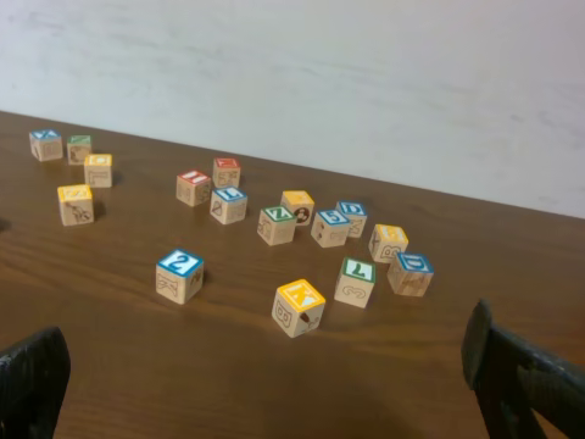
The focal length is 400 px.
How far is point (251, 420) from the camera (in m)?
0.259
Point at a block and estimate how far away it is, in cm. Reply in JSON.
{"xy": [180, 267], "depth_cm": 32.9}
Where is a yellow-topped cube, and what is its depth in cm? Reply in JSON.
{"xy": [389, 242], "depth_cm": 42.0}
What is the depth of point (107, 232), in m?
0.406
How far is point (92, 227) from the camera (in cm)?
40.9
